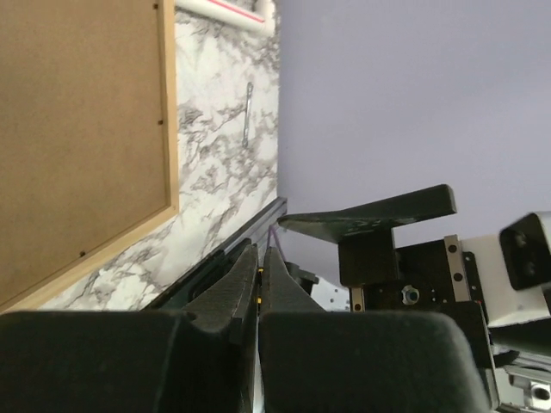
Subtracting the depth of point (x=46, y=58) from that of point (x=155, y=231) gives 17.3 cm.
The z-distance from the camera to point (x=137, y=60) is 29.2 cm.
Point (x=46, y=58) lies at a distance from point (x=416, y=175) of about 65.3 cm.
